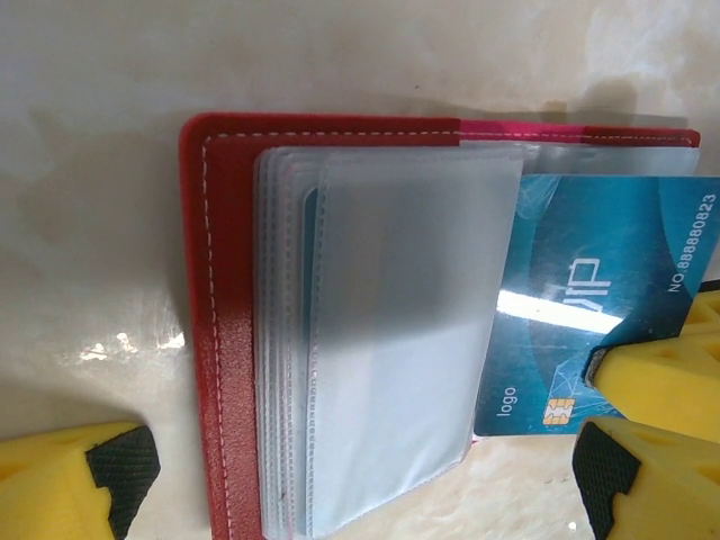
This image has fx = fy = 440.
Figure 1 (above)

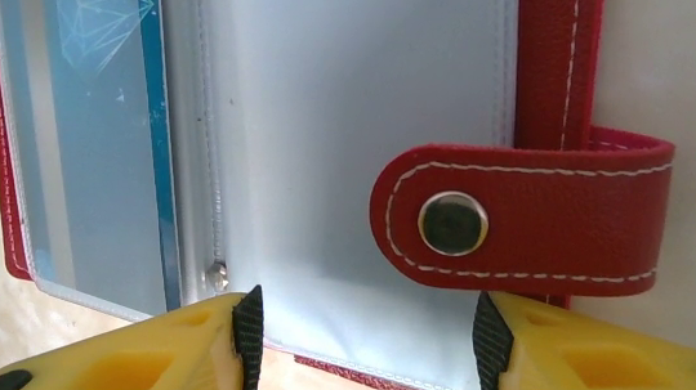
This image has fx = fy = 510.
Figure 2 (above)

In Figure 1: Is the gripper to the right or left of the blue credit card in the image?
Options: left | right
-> left
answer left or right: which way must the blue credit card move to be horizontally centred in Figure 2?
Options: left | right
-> right
